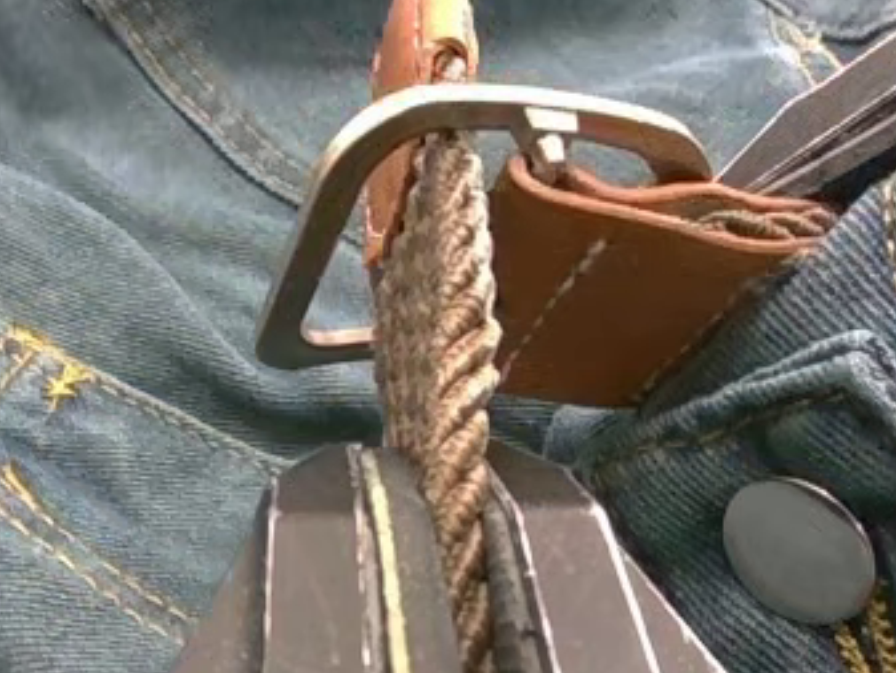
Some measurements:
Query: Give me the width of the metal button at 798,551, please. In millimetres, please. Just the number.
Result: 16
